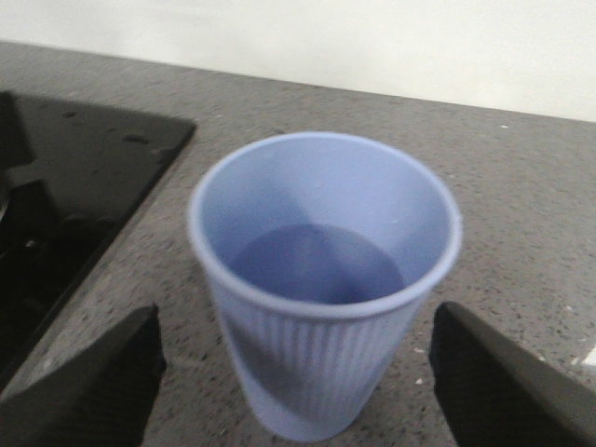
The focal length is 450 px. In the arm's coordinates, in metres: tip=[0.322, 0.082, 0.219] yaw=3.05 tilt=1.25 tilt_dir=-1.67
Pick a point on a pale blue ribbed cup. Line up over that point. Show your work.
Pale blue ribbed cup: pixel (311, 358)
Where the gripper would land: (304, 337)
Gap right in the image ≈ 0.002 m
Gap up in the image ≈ 0.004 m
Image right, in the arm's axes = (cos(yaw), sin(yaw)) = (cos(3.05), sin(3.05)) = (-0.996, 0.091)
Image up, in the arm's axes = (-sin(yaw), cos(yaw)) = (-0.091, -0.996)
Move = gap right * image right + gap up * image up = 0.002 * (-0.996, 0.091) + 0.004 * (-0.091, -0.996) = (-0.002, -0.004) m
New position = tip + move = (0.322, 0.082) + (-0.002, -0.004) = (0.320, 0.078) m
Length of the move = sqrt((-0.002)^2 + (-0.004)^2) = 0.004 m
Lined up to begin with (within 0.02 m)? 0.004 < 0.02, so yes
